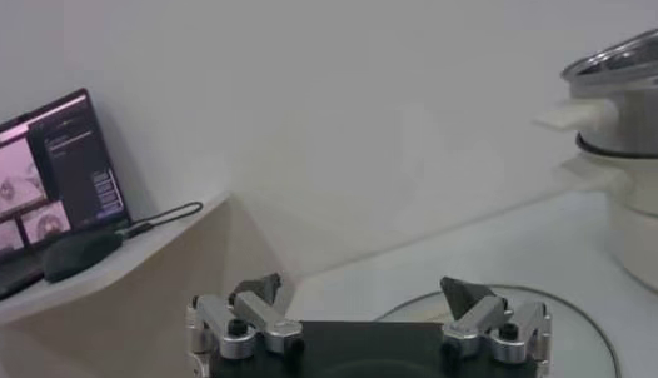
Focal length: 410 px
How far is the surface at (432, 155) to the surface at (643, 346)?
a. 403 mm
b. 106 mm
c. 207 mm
a.

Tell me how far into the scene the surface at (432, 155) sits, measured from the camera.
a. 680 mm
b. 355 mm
a.

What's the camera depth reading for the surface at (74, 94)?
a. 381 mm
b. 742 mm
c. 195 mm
b.

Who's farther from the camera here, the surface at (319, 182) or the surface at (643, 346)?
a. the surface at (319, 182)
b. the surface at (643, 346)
a.

